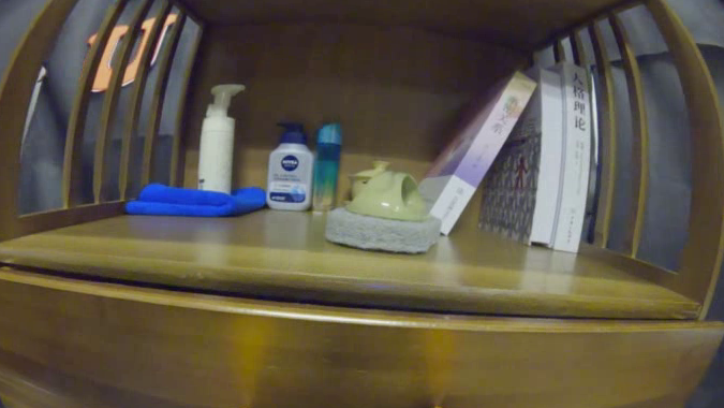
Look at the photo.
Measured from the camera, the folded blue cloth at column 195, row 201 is 13.9 inches away.
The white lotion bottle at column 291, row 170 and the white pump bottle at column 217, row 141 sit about 4.4 inches from each other.
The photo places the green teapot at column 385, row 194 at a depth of 9.4 inches.
